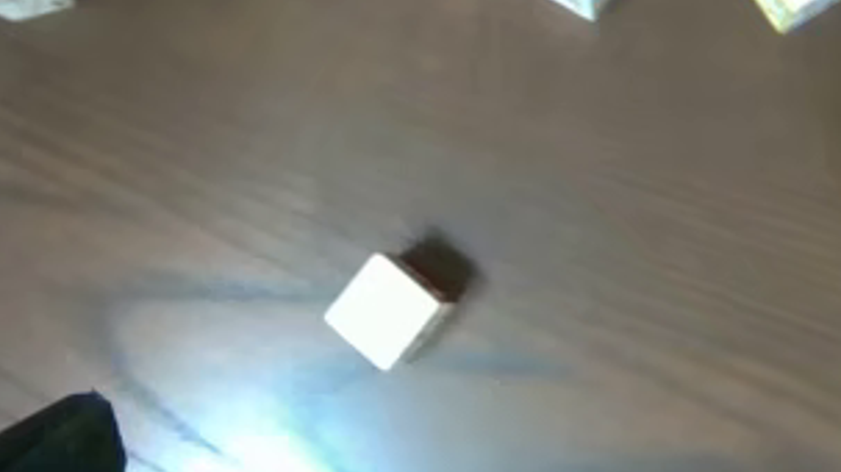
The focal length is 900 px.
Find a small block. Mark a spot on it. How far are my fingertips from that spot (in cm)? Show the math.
Where the fingertips would meet: at (544, 462), depth ≈ 9.5 cm
Small block: at (384, 312), depth ≈ 31.7 cm
Ahead = object depth − fingertip depth = 31.7 − 9.5 = 22.2 cm
Right of the fingertips ≈ -5.7 cm
Down from the fingertips ≈ 2.9 cm
Straight-line distance = √(ahead² + right² + down²) = √(22.2² + (-5.7)² + 2.9²) = 23.1 cm
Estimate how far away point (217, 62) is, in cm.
37.4
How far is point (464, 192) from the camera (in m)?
0.35
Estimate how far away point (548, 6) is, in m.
0.37
